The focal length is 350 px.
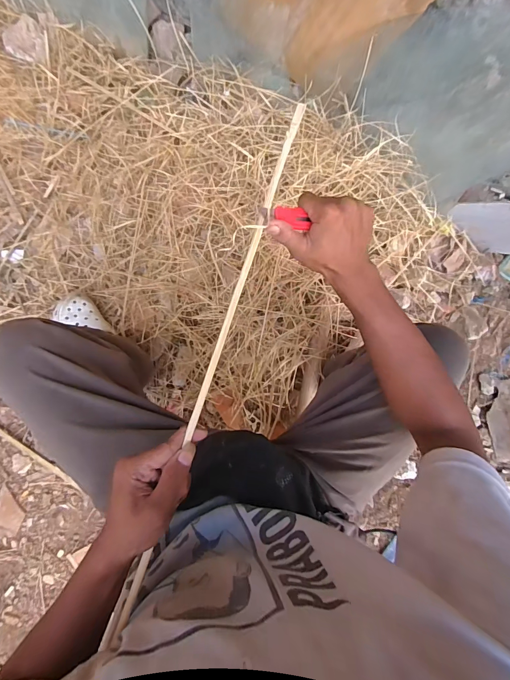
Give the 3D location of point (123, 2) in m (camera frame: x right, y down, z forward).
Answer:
(-0.319, -0.819, 0.853)

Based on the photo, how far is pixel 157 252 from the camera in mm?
889

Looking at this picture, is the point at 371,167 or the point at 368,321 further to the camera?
the point at 371,167

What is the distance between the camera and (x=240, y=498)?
476mm

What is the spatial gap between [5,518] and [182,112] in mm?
1097

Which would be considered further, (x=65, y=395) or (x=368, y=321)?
(x=65, y=395)

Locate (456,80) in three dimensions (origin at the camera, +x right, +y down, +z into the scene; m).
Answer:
(0.426, -0.548, 0.743)

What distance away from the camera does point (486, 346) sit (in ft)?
3.061

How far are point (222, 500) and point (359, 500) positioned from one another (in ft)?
0.677

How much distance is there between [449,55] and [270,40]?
1.320ft

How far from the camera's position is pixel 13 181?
0.877 metres

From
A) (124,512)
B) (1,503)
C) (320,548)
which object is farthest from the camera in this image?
(1,503)

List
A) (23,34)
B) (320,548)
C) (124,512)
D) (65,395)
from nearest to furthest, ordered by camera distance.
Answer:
(124,512)
(320,548)
(65,395)
(23,34)

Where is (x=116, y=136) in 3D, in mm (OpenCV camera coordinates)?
(-364, -535, 922)

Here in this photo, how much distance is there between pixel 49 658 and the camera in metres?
0.335

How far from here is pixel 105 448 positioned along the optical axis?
1.684ft

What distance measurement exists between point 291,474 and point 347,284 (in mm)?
273

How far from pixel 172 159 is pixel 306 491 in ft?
2.735

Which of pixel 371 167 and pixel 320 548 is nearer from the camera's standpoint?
pixel 320 548

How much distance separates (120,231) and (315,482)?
73.7 cm

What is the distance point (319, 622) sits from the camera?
10.06 inches

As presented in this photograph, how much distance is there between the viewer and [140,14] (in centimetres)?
86.1

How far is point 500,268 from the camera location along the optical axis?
3.196 feet
